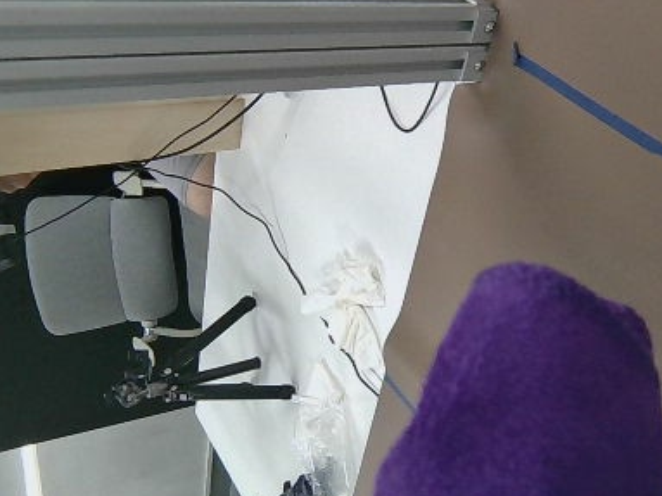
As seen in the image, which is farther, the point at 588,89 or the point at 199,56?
the point at 588,89

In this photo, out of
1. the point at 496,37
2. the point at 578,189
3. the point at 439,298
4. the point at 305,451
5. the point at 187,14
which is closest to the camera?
the point at 187,14

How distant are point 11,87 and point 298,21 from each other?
7.28 inches

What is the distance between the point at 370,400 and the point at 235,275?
458 mm

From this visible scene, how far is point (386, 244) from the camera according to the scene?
3.387 ft

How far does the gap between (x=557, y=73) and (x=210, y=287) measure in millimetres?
1132

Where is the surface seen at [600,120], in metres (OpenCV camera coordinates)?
(0.194, -0.092, 0.563)

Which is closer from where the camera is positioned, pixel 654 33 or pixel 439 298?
pixel 654 33

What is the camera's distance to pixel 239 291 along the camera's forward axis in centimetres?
148.8

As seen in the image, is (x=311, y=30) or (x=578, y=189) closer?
(x=311, y=30)

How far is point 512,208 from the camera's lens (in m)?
0.66

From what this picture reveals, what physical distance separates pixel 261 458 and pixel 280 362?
26.3 centimetres

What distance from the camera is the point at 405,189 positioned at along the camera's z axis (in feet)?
3.19

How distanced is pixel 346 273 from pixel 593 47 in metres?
0.59

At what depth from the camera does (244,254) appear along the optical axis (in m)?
1.43

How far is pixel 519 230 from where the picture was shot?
65.7 cm

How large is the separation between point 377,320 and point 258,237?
36.6cm

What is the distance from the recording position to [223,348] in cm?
160.3

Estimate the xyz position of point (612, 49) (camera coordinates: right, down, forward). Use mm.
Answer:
(195, -138, 544)

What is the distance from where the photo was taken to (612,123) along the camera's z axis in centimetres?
55.4

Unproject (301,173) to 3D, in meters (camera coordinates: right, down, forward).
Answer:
(-0.043, -0.111, 1.201)

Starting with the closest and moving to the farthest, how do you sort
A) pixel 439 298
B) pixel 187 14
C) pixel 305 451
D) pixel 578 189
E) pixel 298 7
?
pixel 187 14
pixel 298 7
pixel 578 189
pixel 439 298
pixel 305 451

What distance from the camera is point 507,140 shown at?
65.0cm
